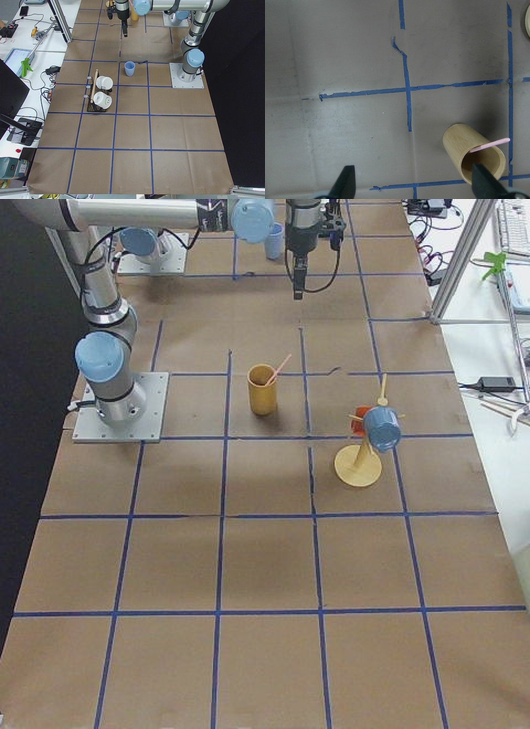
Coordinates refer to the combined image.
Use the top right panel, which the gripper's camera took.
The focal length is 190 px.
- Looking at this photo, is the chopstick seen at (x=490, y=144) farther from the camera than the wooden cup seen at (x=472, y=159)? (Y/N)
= N
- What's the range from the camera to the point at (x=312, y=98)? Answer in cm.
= 44.7
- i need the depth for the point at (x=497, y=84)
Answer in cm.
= 43.9
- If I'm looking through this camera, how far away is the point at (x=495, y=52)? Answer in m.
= 0.430
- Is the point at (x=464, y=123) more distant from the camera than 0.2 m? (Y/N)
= Y
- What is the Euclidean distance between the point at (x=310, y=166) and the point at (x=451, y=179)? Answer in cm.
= 34.9
